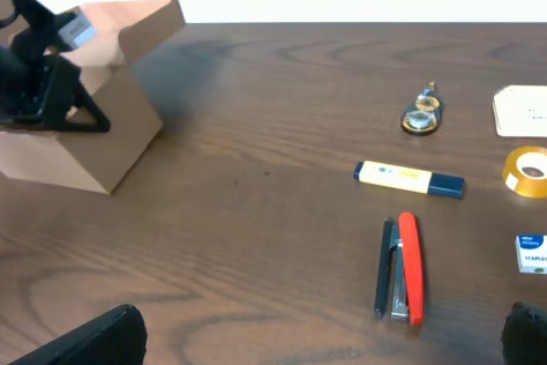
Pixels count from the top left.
I need to line up with the yellow tape roll. How far sideways, in inches? No need to be exact.
Answer: 9 to the right
I need to line up with the red stapler. How far sideways, in inches? No need to be exact.
Answer: 3 to the right
I need to line up with the marker seen at (x=374, y=173). How far sideways, in inches? No need to be exact.
Answer: 2 to the right
If the hand keeps moving straight where it points, how far until the fingertips are level with the marker seen at (x=374, y=173), in inches? No need to be exact. Digits only.
Answer: 12
